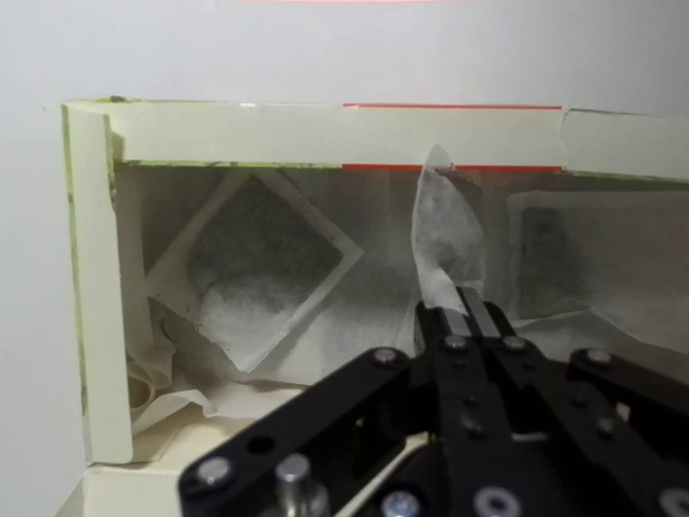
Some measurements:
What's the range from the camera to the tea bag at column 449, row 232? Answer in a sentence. It's 17.4 cm away.
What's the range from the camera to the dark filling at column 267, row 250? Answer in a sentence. It's 22.2 cm away.
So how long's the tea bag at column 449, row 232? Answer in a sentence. I'd guess 5.0 cm.
